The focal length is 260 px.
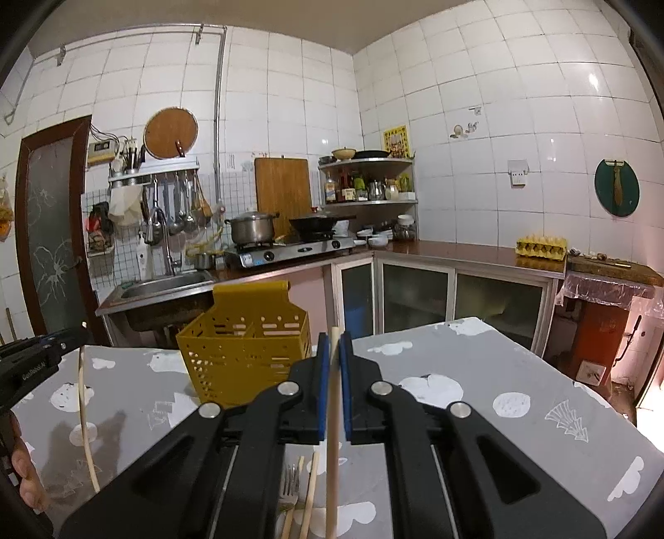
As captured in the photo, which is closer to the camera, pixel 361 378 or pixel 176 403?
pixel 361 378

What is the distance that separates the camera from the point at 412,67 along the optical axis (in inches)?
60.63

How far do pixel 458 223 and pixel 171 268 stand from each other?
1897 millimetres

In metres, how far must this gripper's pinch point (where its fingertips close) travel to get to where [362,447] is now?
0.190

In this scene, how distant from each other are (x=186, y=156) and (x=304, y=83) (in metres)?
1.177

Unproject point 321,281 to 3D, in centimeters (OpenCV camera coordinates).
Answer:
(-6.7, 5.1, 144.3)

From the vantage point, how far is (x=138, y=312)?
882 mm

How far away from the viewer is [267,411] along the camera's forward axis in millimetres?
62

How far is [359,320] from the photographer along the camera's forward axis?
5.263ft

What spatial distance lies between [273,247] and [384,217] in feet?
3.683

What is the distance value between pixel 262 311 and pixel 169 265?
1.280m

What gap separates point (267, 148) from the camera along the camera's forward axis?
1650 mm

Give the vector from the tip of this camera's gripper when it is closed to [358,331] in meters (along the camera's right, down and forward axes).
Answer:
(0.162, 0.344, 1.483)

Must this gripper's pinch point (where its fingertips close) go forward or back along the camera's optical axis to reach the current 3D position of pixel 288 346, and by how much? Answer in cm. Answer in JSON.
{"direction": "forward", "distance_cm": 12.1}

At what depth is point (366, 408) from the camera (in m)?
0.070

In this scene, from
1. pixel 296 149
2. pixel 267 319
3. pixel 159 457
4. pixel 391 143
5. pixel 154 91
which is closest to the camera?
pixel 159 457

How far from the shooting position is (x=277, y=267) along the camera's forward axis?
123.8 cm

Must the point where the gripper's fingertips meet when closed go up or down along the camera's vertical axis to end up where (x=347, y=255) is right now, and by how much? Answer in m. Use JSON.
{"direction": "up", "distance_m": 0.133}

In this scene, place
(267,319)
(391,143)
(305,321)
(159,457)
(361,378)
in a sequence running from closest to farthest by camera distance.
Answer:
(159,457)
(361,378)
(305,321)
(267,319)
(391,143)

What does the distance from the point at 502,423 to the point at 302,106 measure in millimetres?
2223

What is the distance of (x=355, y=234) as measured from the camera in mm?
2082

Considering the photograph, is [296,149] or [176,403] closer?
[176,403]

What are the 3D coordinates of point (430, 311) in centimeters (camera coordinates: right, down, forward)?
(55.0, 21.9, 135.3)

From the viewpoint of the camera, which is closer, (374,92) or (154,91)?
(154,91)

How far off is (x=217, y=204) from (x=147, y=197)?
0.466 m

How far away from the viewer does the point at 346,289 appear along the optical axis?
4.920 feet

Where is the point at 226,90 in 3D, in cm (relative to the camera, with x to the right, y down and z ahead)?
(-75.6, -129.5, 136.6)
